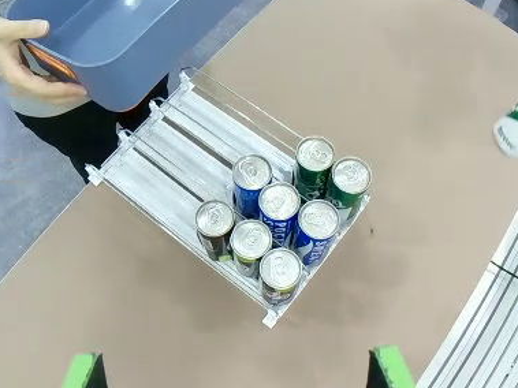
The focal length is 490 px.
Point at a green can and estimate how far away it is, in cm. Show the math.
Location: (313, 157)
Opposite edges: (295, 166), (330, 169)
Span in pixels = √((330 - 295)² + (169 - 166)²) = 35 px
Real span ≈ 4.4 cm
Depth = focal length × real span / span in pixels = 490 × 4.4 / 35 = 61.6 cm
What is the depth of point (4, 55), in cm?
51.5
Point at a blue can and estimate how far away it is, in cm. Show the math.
Location: (320, 219)
Opposite edges: (296, 230), (334, 235)
Span in pixels = √((334 - 296)² + (235 - 230)²) = 38 px
Real span ≈ 4.7 cm
Depth = focal length × real span / span in pixels = 490 × 4.7 / 38 = 60.6 cm
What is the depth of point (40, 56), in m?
0.544
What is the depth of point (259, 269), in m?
0.644
